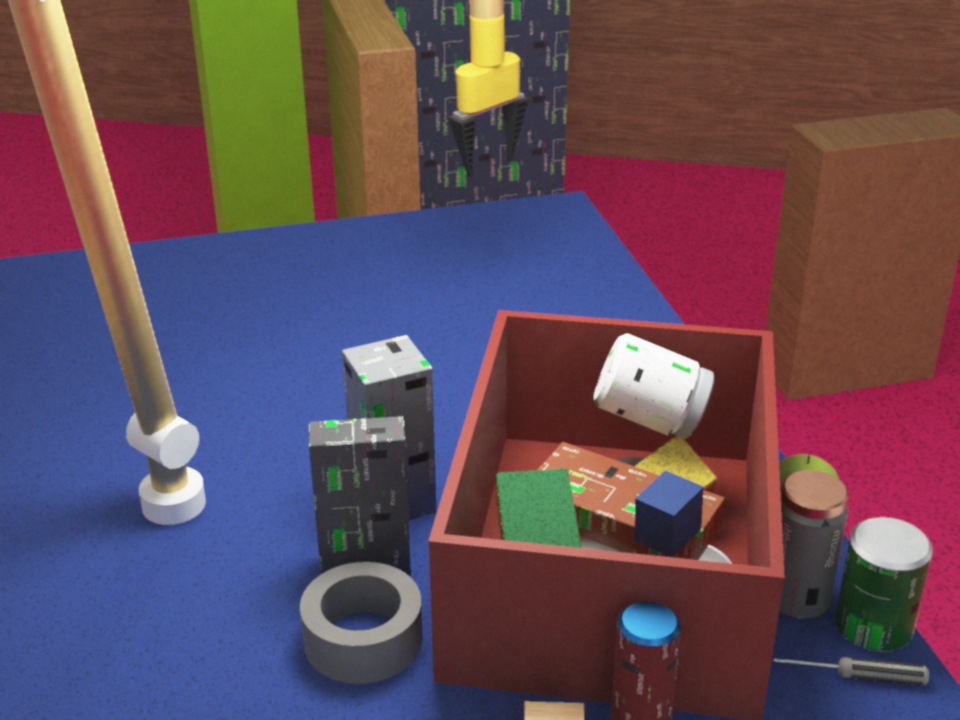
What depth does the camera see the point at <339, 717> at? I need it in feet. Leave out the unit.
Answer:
3.9
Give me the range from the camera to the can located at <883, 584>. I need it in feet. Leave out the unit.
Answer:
3.9
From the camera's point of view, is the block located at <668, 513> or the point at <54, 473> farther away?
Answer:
point at <54, 473>
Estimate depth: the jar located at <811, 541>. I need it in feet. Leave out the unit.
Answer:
4.0
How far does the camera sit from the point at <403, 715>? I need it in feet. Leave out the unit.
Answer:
3.9
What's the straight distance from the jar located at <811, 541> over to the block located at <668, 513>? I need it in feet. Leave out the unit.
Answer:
0.5
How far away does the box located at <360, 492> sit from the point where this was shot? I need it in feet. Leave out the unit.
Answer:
4.2
